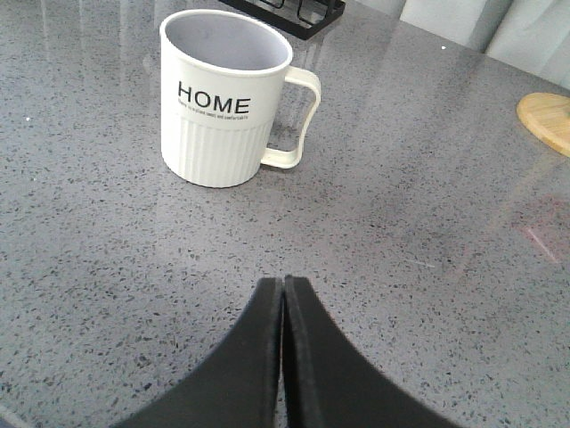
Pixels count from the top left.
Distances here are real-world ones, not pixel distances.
How far is it from point x=293, y=389 over to point x=36, y=234?
Around 22.9 cm
Quick check: how far is point x=222, y=150 from point x=126, y=384?
Around 14.9 cm
Depth reading at point x=126, y=384?
Around 21.1 cm
Compute the depth of point x=222, y=150 in camera coordinates.
Around 29.0 cm
Tell me if point x=36, y=234 is farther away than point x=293, y=389.
Yes
